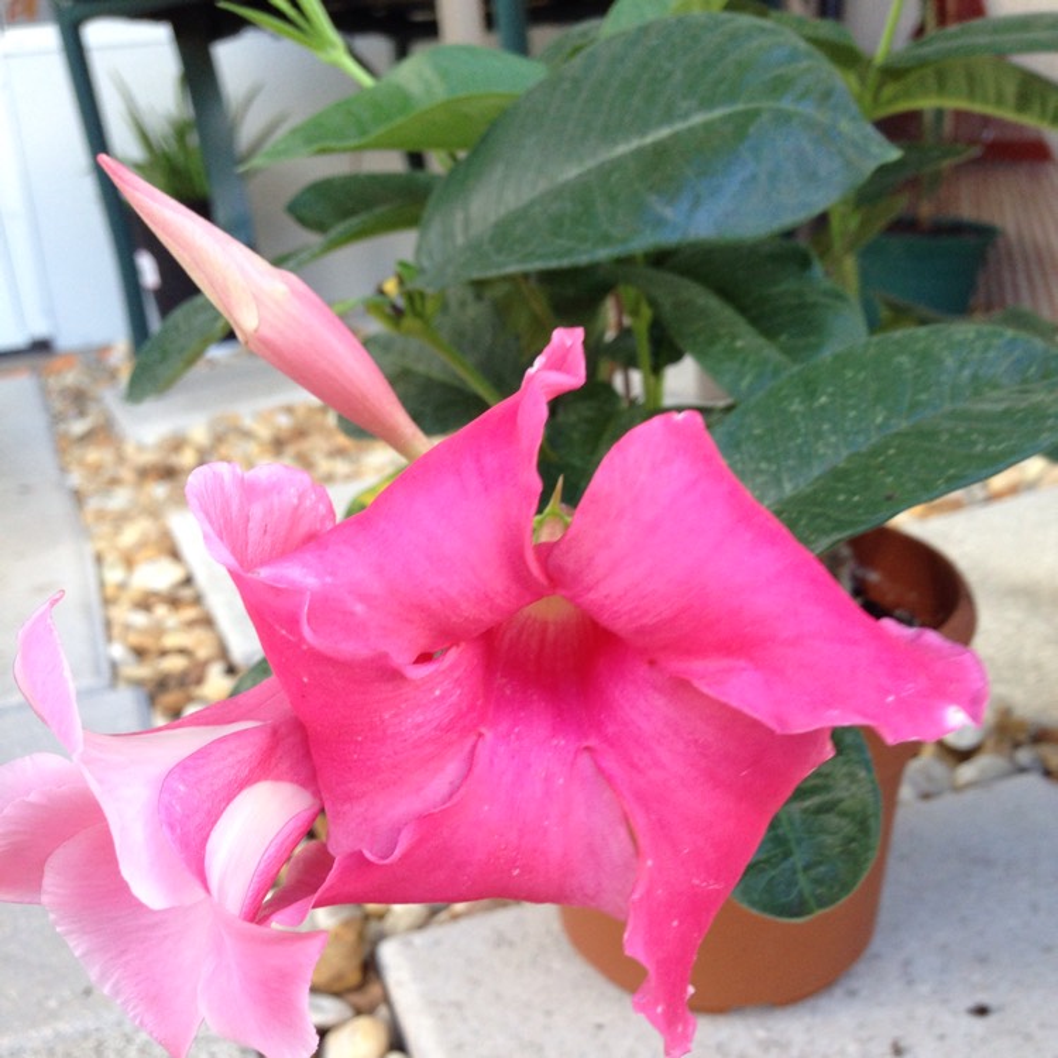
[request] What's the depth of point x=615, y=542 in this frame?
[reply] roughly 0.316 metres
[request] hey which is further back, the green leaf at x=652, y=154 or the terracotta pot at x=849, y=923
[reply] the terracotta pot
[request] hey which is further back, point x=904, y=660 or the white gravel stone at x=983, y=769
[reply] the white gravel stone at x=983, y=769
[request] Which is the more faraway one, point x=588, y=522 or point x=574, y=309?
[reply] point x=574, y=309
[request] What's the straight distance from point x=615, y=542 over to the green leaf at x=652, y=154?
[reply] roughly 0.156 metres
